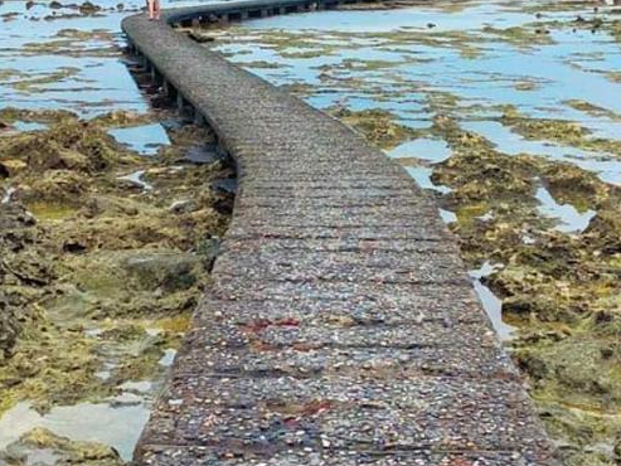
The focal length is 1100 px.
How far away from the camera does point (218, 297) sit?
24.4ft

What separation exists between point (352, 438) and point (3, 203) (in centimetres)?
739

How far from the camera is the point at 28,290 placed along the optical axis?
29.1 feet

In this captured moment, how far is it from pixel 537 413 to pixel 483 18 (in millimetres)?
43211

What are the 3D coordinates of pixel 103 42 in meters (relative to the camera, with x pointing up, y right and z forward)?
(5.85, -6.32, 33.30)

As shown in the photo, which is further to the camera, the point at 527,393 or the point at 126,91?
the point at 126,91

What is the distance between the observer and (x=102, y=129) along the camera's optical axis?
655 inches

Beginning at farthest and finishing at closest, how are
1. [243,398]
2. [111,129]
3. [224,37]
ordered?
[224,37]
[111,129]
[243,398]

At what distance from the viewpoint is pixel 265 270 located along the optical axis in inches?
318

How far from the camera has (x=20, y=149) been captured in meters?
13.9

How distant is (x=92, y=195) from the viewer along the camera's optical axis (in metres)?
12.2

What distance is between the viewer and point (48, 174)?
1276cm

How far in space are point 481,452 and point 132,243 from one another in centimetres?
575

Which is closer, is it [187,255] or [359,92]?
[187,255]

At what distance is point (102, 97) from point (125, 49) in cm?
1020

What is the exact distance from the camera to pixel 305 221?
9442mm

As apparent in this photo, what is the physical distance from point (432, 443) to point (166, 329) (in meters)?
3.36

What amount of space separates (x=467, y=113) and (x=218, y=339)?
12.7 m

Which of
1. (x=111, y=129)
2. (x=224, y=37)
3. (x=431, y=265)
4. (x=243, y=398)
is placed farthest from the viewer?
(x=224, y=37)

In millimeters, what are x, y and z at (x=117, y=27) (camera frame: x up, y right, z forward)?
(7640, -7148, 40285)

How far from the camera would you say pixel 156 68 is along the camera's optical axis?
72.9ft

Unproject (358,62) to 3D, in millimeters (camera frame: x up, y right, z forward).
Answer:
(4321, 1211, 27464)

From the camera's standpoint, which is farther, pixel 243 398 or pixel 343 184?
pixel 343 184
